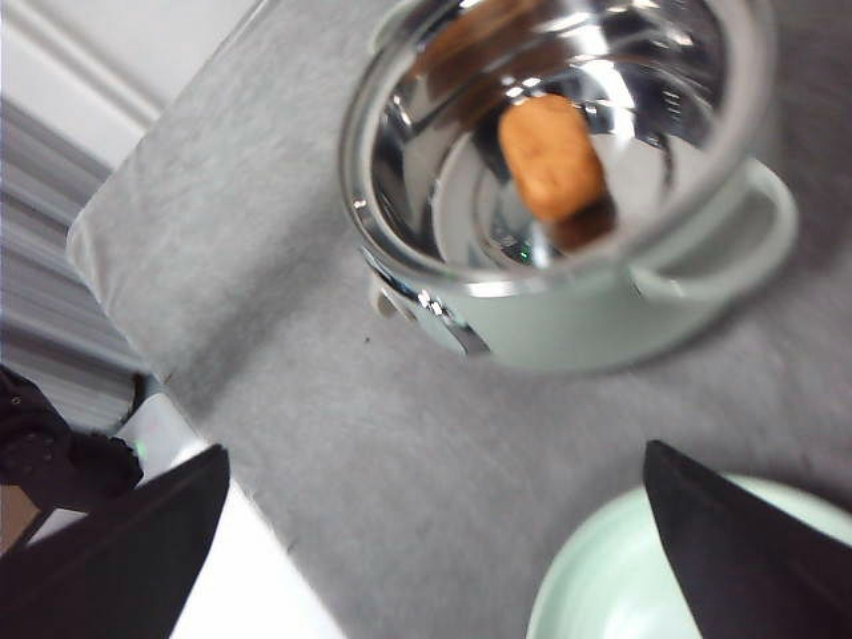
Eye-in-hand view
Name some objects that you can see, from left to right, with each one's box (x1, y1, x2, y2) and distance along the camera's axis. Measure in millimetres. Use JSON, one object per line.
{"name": "orange food piece", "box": [498, 95, 607, 222], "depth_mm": 345}
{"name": "light green plate", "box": [526, 477, 852, 639], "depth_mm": 324}

